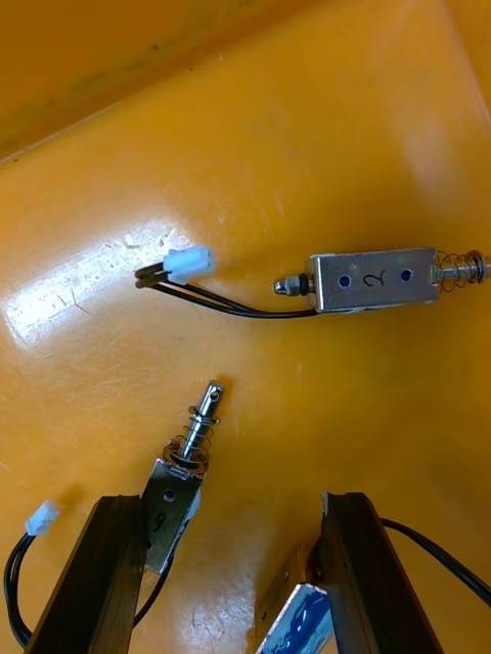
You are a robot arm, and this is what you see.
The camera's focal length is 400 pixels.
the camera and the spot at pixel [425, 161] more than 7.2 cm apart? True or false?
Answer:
True.
